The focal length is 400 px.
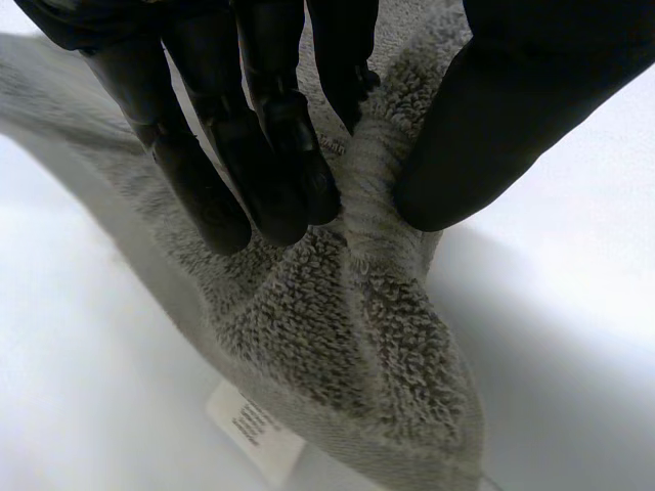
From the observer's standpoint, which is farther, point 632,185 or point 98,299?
point 98,299

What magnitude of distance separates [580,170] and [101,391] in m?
0.343

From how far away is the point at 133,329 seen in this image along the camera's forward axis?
285 millimetres

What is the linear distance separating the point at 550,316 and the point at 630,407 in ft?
0.185

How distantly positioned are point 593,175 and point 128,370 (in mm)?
325

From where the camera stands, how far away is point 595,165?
0.236 meters

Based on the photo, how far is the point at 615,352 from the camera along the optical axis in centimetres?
21.1

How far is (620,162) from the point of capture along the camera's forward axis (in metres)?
0.233

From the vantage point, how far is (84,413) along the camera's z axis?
0.275m

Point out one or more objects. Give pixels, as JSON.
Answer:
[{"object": "towel", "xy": [357, 338]}, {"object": "white label", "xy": [251, 425]}]

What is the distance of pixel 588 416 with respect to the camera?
0.673 feet

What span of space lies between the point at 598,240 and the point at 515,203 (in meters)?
0.049

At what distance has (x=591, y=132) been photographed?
9.44 inches

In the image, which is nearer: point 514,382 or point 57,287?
point 514,382

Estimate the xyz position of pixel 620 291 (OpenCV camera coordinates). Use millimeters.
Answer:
(160, 23, 218)

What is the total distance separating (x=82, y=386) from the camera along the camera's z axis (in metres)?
0.280

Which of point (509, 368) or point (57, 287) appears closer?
point (509, 368)

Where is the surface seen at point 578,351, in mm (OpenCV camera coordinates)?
(135, 55, 214)
